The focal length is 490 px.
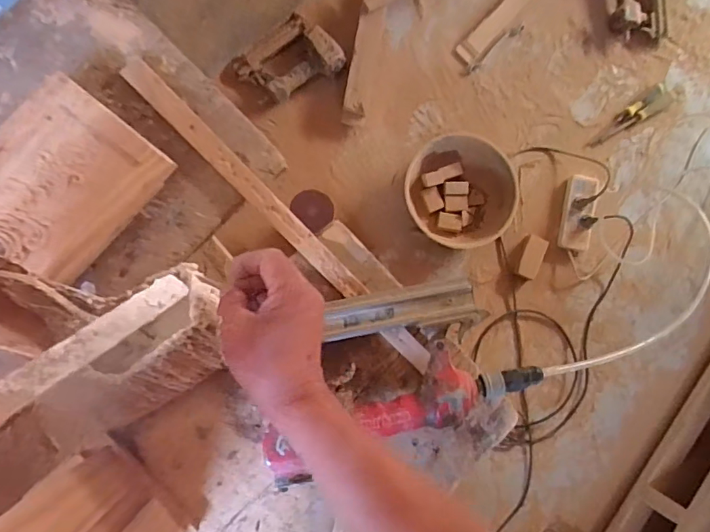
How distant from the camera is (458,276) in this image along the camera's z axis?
4.042 ft

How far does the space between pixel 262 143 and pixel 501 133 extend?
88.1 centimetres

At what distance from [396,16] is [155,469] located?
111.7cm

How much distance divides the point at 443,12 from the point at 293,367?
1144 millimetres

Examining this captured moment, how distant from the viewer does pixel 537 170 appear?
4.026ft

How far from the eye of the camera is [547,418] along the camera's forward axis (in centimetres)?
121.0

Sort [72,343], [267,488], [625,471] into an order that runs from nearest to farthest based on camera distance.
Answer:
[72,343] < [267,488] < [625,471]

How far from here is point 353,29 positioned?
1177 mm

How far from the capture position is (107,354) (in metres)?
0.492

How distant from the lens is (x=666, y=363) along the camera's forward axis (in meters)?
1.195

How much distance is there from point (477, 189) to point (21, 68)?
3.062 ft

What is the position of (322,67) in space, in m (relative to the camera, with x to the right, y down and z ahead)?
(-0.073, -0.470, 1.174)

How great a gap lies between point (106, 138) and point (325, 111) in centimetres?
78.5

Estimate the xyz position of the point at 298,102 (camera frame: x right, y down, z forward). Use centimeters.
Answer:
(-13.3, -39.6, 120.9)

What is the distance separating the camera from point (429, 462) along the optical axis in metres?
0.521

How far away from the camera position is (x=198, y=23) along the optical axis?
97.1cm

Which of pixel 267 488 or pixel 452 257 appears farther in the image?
pixel 452 257

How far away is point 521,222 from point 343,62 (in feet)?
1.942

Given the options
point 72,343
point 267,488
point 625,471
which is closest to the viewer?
point 72,343

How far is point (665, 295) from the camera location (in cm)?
120.2

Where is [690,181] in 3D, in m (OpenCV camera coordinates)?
(0.875, -0.220, 1.207)

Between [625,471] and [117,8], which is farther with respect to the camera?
[625,471]

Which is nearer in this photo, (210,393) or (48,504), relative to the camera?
(48,504)
